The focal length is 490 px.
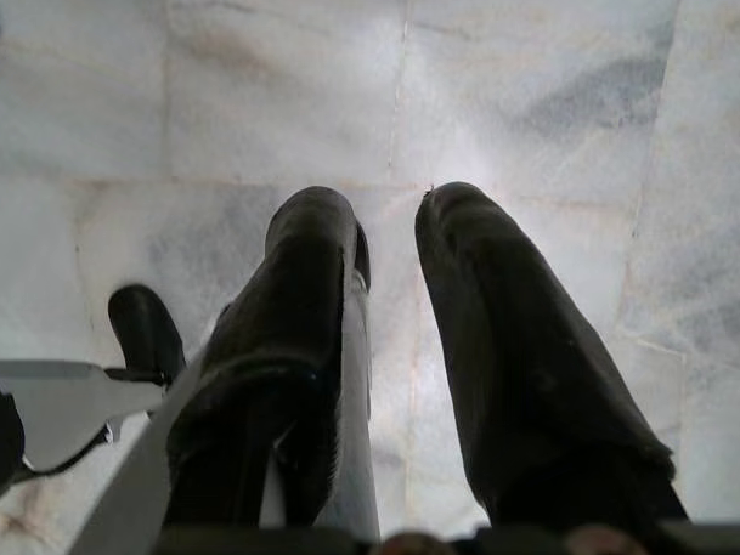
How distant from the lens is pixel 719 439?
0.669 meters

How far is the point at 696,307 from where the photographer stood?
636 millimetres

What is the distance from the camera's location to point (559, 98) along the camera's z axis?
0.585m

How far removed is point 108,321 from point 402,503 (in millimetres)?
466

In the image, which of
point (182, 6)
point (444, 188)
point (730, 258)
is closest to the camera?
point (444, 188)

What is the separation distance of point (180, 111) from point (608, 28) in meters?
0.528

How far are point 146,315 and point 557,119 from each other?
1.849 feet

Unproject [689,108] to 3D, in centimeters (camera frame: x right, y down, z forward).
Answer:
(39.9, -21.1, 59.0)

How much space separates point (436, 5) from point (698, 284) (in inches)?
19.34

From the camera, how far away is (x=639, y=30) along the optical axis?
57.2cm

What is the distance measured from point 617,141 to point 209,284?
54.7 centimetres

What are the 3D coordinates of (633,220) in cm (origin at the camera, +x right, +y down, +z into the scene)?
(34.0, -7.4, 61.5)

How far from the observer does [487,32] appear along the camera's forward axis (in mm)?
569

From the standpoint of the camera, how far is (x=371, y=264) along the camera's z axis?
2.035 ft

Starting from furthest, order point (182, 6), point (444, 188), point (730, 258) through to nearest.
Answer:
point (730, 258), point (182, 6), point (444, 188)

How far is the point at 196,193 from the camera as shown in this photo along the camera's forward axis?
60.1 cm

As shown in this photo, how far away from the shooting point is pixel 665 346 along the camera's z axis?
2.121 feet

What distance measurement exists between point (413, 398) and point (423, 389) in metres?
0.019

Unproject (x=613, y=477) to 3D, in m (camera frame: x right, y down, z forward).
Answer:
(0.034, 0.028, 0.068)

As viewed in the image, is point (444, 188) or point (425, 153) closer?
point (444, 188)

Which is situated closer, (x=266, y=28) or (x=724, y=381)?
(x=266, y=28)

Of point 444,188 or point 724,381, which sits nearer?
point 444,188

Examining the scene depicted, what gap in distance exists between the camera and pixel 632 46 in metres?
0.575
